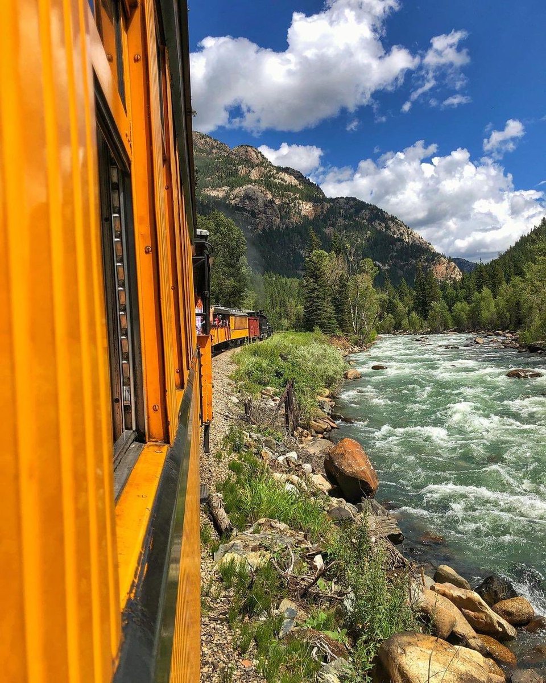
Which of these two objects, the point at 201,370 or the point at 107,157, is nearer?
the point at 107,157

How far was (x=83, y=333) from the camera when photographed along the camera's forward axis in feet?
1.79

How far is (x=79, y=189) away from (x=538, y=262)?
50.8 metres

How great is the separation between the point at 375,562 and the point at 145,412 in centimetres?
440

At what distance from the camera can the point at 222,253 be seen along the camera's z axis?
137 ft

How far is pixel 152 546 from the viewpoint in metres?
0.98

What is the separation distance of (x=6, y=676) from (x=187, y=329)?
3.19 meters

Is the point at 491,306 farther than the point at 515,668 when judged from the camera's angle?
Yes

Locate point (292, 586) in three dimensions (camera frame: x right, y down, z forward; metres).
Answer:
(0.20, 2.56, 4.69)

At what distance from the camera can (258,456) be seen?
8.71 metres

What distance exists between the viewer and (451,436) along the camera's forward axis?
12.3m

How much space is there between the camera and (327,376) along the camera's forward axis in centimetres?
2092

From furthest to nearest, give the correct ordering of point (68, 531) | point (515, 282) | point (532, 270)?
point (515, 282) → point (532, 270) → point (68, 531)

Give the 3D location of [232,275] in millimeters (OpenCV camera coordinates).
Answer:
(-3849, -6305, 43094)

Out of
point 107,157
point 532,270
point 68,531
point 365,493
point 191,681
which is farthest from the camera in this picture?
point 532,270

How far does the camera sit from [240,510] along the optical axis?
240 inches

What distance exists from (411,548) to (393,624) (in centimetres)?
304

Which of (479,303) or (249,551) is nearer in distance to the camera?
(249,551)

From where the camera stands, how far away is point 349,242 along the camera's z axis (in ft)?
179

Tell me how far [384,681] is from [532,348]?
3353cm

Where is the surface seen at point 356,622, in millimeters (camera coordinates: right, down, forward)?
(837, 2824, 4508)

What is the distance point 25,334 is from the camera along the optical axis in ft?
1.38

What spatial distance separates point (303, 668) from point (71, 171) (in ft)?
13.2
